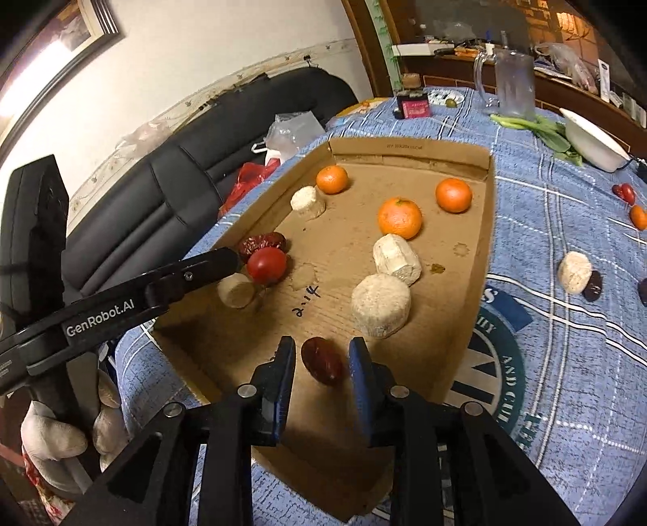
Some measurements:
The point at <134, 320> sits 3.1 inches from the camera.
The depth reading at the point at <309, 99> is 37.8 inches.
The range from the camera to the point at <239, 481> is 1.6 inches.
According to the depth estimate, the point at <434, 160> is 9.0 inches from the camera.
